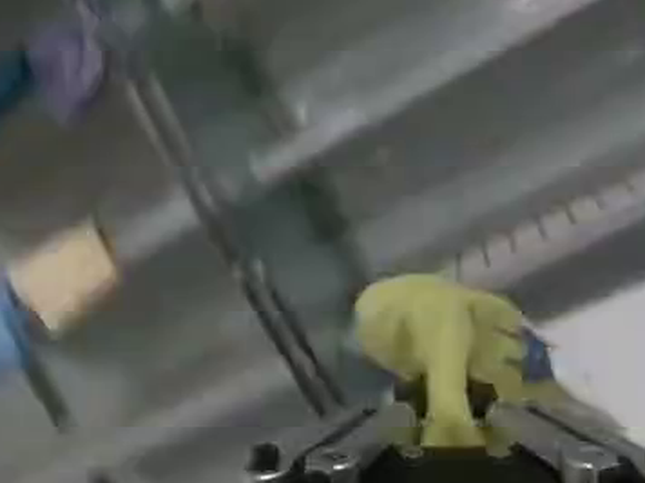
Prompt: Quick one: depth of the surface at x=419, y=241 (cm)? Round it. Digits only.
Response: 143

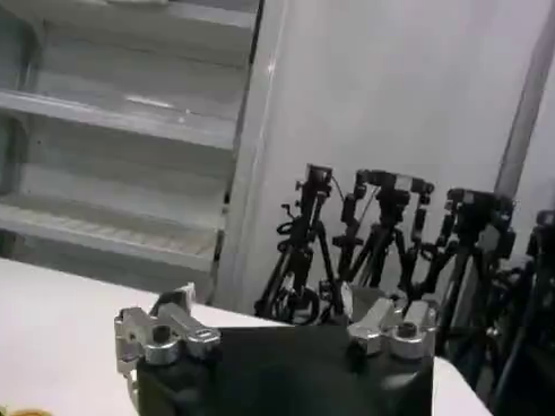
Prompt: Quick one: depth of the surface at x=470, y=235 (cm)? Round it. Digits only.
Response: 124

